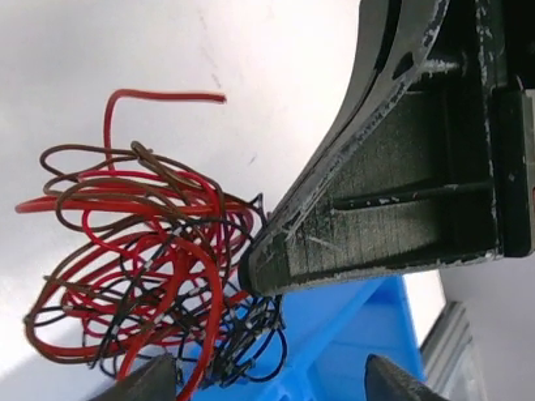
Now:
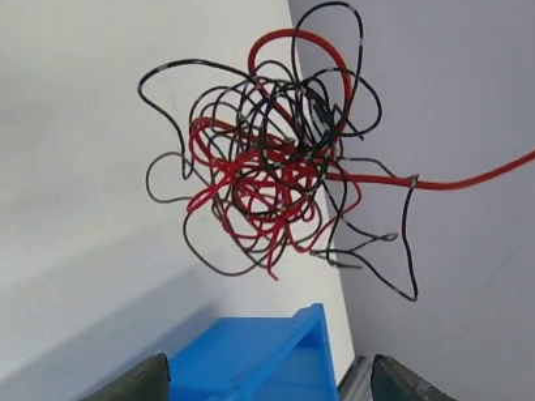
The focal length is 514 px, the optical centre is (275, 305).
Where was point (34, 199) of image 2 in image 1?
[36, 155]
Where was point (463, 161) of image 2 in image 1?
out of view
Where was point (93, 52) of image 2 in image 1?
out of view
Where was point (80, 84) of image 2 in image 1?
[80, 9]
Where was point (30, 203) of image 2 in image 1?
[32, 160]
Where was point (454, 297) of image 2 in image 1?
out of view
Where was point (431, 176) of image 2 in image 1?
out of view
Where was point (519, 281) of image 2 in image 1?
out of view
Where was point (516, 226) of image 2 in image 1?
out of view
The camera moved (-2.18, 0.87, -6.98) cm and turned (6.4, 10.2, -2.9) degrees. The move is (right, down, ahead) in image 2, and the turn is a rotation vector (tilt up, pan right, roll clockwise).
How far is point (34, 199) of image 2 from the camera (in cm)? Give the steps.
Same point in image 1: (36, 155)
Lens distortion: small
With the camera's turn undone = (36, 155) rotated by (-6.4, -10.2, 2.9) degrees = (-70, 188)
Shift in x = -70 − 34 = -104 px
Pixels from centre = -70 − 275 = -345 px
Depth = (focal length × move right − pixels from centre × move ahead) ÷ shift = (514 × (-2.18) − (-345) × (-6.98)) ÷ (-104) = (-1120.52 − 2408.1) ÷ (-104) = -3528.62 ÷ (-104) = 33.9 cm
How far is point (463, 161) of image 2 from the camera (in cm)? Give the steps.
Same point in image 1: out of view, so can't triangulate
Estimated depth ≈ 69.2 cm
